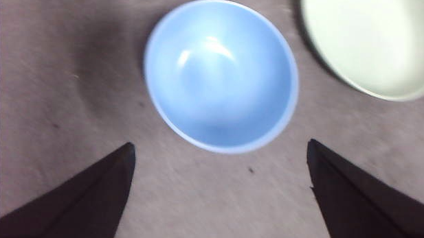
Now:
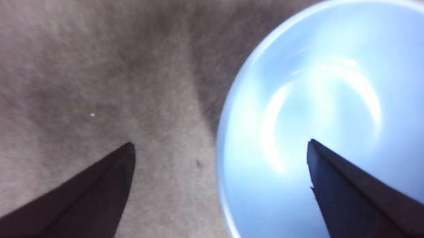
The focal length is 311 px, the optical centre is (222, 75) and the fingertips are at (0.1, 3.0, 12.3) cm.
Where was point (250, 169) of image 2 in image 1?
[170, 98]
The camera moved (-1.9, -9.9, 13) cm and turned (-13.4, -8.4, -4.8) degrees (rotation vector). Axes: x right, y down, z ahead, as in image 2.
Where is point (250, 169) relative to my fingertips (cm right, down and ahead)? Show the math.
Same point in image 1: (170, 98)
Lens distortion: small
Without the rotation = (170, 98) rotated by (13.4, 8.4, 4.8) degrees = (217, 22)
Disparity in y = 22 - 169 = -147 px
Pixels from centre = 22 - 75 = -53 px
Depth = (focal length · move down - pixels from centre · move ahead) / disparity = (311 · (-9.9) - (-53) · 13) / (-147) = (-3078.9 - (-689)) / (-147) = -2389.9 / (-147) = 16.3 cm
Right of the camera = (x - centre x) · depth / focal length = (250 - 222) · 16.3 / 311 = 1.5 cm
Down from the camera = (y - centre y) · depth / focal length = (169 - 75) · 16.3 / 311 = 4.9 cm
From the fingertips = (right, down, depth) - fingertips = (1.5, 4.9, 16.3) - (0.1, 3.0, 12.3) = (1.4, 1.9, 4.0) cm
Would the fingertips close on that exact spot? no
